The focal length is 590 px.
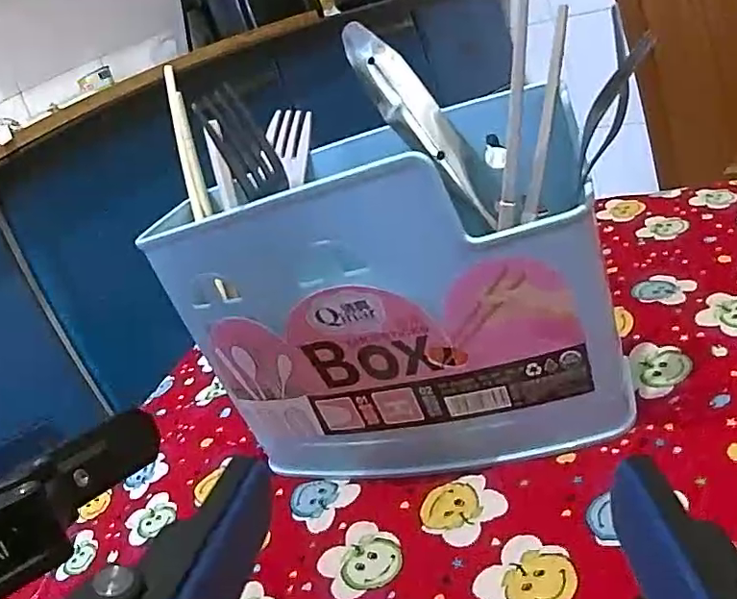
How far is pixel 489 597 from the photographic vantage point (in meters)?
0.189

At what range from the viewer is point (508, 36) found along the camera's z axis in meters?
1.366

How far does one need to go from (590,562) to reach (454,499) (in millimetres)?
70

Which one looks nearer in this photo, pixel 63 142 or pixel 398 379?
pixel 398 379

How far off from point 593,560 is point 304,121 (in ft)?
0.746

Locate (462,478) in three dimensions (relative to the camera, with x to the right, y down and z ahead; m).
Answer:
(0.041, 0.079, 0.250)

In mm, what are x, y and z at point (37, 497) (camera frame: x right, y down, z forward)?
(-77, 44, 115)

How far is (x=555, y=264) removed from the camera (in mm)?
202

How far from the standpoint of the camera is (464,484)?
0.246m

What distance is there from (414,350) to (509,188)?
0.252 feet

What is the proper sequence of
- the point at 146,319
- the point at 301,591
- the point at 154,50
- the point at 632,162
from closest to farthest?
the point at 301,591
the point at 146,319
the point at 154,50
the point at 632,162

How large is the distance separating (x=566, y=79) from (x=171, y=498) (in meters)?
1.395

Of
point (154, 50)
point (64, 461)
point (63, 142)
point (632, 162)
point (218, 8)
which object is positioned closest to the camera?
point (64, 461)

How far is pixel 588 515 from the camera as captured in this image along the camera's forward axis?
0.203 metres

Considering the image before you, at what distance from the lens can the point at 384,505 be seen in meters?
0.254

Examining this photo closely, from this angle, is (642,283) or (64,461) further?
(642,283)

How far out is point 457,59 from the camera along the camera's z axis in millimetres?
1202

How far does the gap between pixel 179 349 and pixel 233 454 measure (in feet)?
1.476

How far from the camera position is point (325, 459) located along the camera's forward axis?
0.932 ft

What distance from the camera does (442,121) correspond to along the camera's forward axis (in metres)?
0.241

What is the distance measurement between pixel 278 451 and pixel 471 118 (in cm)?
18.8

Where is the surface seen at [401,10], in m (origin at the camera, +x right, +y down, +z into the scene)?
(0.051, -0.563, 1.049)

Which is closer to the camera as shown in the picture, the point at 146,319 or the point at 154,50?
the point at 146,319
